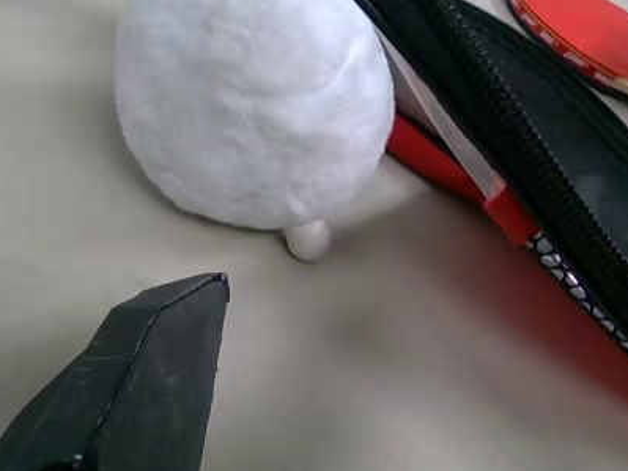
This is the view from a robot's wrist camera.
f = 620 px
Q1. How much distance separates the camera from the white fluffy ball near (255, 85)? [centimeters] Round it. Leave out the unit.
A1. 13

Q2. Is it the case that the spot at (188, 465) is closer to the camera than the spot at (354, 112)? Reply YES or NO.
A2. YES.

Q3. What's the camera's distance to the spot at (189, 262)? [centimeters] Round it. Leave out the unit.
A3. 15

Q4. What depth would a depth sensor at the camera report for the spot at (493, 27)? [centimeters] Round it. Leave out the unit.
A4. 32

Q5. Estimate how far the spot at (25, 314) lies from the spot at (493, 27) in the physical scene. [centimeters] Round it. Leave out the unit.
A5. 27

